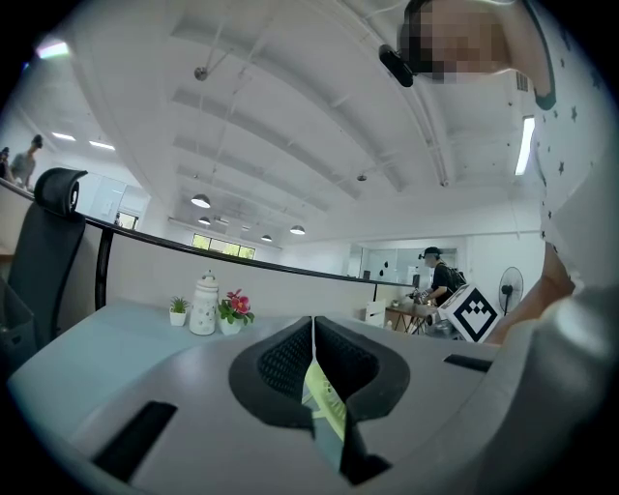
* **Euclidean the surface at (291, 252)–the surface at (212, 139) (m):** 4.97
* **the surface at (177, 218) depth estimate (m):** 4.53
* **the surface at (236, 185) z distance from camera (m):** 4.58
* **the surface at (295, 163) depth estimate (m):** 3.62
